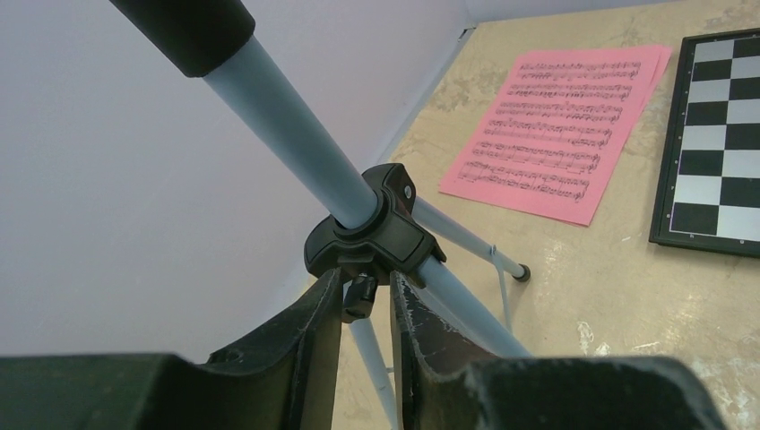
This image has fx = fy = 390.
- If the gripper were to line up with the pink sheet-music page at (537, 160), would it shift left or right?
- Right.
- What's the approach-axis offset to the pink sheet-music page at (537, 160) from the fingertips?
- 32.7 centimetres.
